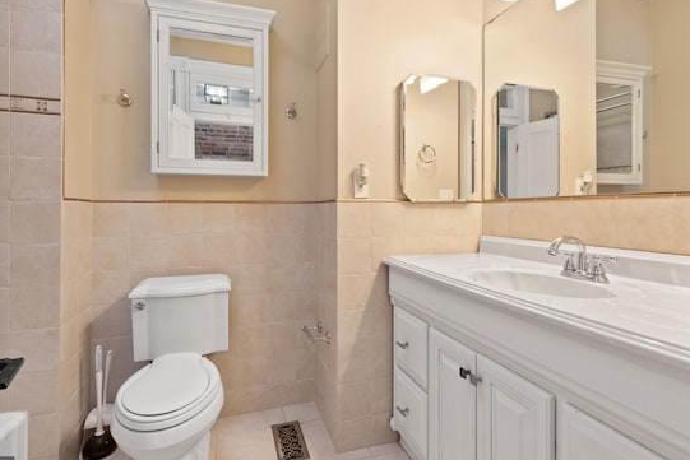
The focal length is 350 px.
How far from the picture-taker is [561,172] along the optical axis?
1475mm

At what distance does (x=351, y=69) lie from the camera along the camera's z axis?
158 centimetres

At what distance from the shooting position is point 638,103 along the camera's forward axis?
1.21 meters

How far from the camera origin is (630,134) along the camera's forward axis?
124cm

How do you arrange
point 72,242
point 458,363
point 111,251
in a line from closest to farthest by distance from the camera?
point 458,363 → point 72,242 → point 111,251

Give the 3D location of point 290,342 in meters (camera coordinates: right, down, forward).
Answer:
(-0.32, 0.63, 2.02)

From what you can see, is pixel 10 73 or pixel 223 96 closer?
pixel 10 73

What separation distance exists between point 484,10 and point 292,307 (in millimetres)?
1902

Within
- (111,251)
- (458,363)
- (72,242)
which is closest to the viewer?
(458,363)

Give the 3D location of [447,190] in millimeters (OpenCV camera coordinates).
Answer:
(509, -203, 1765)

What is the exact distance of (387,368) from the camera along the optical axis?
1.71m

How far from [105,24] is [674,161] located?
7.87ft

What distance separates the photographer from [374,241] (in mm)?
1643

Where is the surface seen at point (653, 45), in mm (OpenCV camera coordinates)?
(1005, -606, 1146)

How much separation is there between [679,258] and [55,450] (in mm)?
2292

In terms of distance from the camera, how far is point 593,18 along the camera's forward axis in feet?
4.33

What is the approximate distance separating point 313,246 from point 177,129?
0.94 m

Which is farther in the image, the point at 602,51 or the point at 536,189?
the point at 536,189

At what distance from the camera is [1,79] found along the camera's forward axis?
1.25 m

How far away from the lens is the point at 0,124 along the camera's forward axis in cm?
126

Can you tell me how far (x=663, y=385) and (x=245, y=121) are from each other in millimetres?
1818

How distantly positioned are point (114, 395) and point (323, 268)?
1.21 meters
